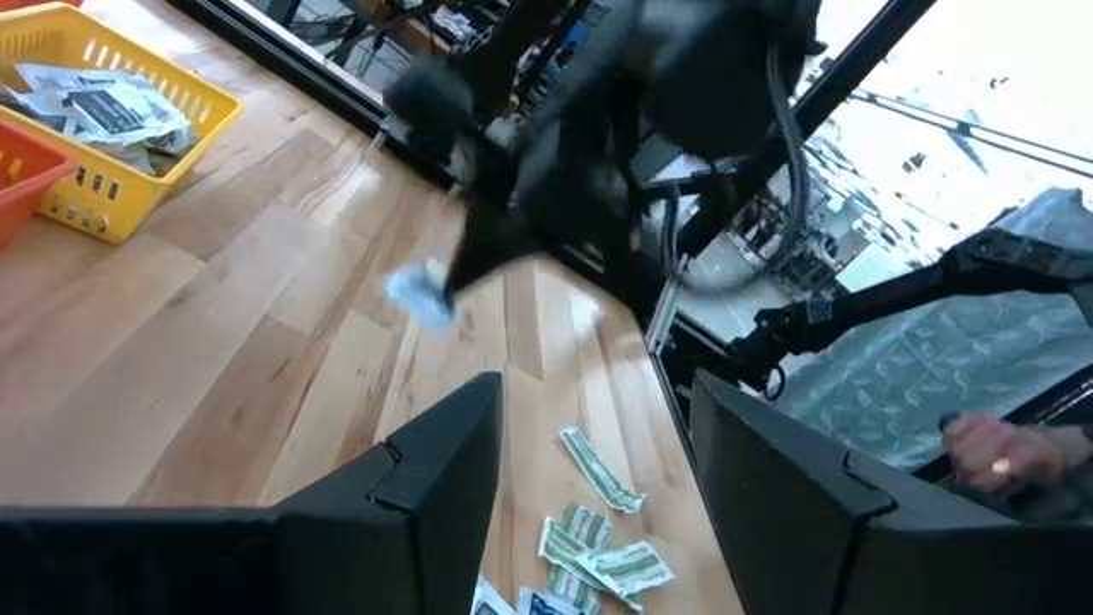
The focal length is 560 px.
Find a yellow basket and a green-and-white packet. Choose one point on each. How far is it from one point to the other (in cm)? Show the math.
Yellow basket: at (108, 195), depth ≈ 28.6 cm
Green-and-white packet: at (624, 501), depth ≈ 43.8 cm
Offset in the image plane ≈ 35.8 cm
Depth offset = 43.8 − 28.6 = 15.2 cm
Total distance = √(offset in the image plane² + depth offset²) = √(35.8² + 15.2²) = 38.9 cm
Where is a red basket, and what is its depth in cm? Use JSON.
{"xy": [36, 164], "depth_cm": 25.1}
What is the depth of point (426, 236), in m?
0.572
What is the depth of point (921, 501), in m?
0.060
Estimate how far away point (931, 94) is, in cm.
350.8
